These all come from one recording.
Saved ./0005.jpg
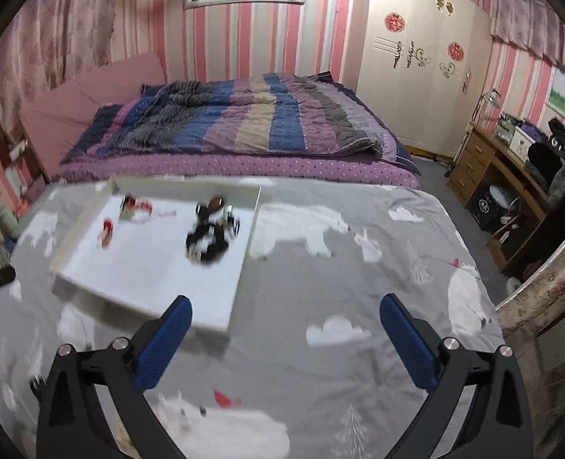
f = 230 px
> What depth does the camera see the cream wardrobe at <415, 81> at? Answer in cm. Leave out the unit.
167
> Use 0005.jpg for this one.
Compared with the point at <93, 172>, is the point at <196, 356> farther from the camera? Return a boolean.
false
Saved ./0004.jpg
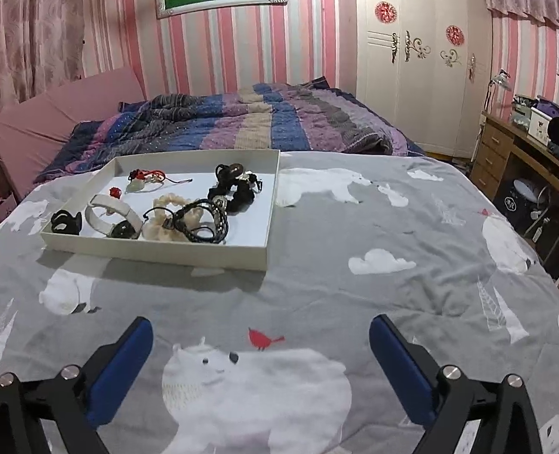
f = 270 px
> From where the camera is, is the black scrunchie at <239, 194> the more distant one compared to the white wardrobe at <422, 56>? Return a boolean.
false
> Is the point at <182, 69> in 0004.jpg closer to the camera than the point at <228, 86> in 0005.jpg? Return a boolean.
false
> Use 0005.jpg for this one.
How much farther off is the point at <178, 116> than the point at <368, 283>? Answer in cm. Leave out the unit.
94
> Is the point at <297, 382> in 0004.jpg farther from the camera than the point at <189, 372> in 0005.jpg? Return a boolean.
false
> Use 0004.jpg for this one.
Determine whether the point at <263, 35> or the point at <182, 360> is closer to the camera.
point at <182, 360>
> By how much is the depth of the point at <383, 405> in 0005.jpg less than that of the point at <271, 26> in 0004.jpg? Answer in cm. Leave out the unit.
197
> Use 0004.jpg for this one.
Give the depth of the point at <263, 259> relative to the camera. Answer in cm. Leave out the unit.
26
